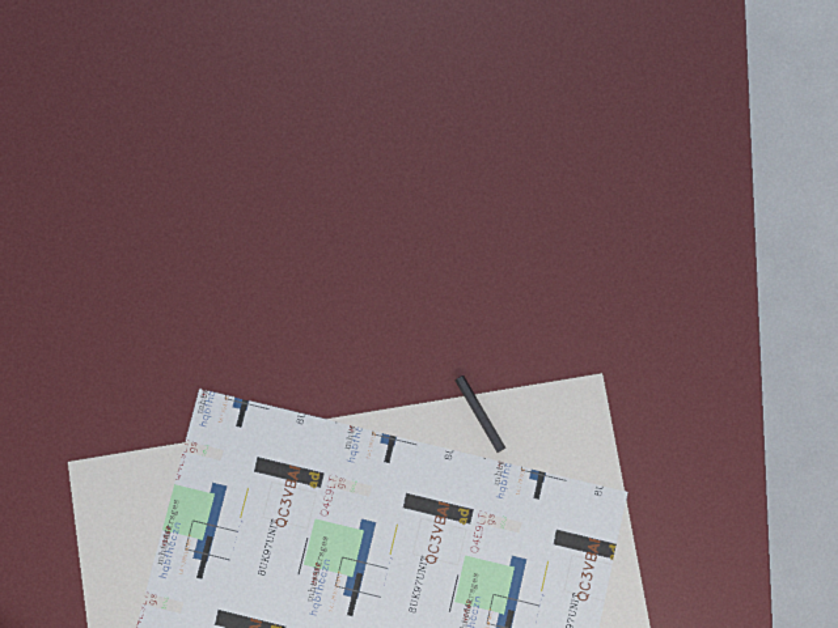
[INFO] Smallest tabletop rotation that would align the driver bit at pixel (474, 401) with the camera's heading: 28 deg
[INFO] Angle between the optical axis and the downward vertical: 8 deg
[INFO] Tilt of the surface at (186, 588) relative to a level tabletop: 0 deg
